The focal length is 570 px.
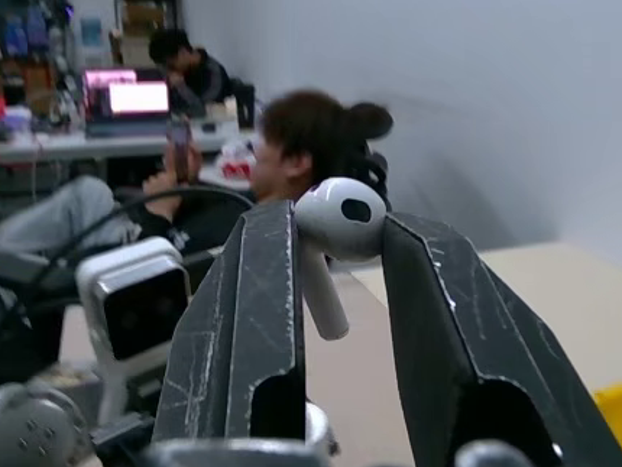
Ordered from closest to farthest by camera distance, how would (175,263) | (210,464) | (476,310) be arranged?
(210,464)
(476,310)
(175,263)

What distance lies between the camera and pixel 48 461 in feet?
1.068

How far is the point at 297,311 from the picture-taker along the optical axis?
0.067 m

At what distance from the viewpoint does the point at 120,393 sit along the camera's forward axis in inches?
11.07

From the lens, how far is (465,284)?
2.82 inches

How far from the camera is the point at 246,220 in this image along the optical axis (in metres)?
0.086

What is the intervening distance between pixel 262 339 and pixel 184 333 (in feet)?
0.034

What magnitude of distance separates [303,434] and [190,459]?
0.019 m

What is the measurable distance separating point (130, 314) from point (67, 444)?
0.118m

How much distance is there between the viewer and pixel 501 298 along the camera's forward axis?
2.77 inches

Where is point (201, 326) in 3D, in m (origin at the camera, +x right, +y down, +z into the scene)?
(-0.013, 0.011, 0.067)

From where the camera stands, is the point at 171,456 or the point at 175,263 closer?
the point at 171,456

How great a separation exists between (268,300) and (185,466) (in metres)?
0.025

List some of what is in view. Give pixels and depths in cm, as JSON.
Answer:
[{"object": "white earbud", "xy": [334, 226], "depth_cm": 9.9}]

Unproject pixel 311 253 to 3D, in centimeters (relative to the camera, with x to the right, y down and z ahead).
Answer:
(0.0, 0.4, 10.7)

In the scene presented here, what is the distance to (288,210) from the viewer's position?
3.53 inches

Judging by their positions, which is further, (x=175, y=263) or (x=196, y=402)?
(x=175, y=263)

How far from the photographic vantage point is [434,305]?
7.1 cm
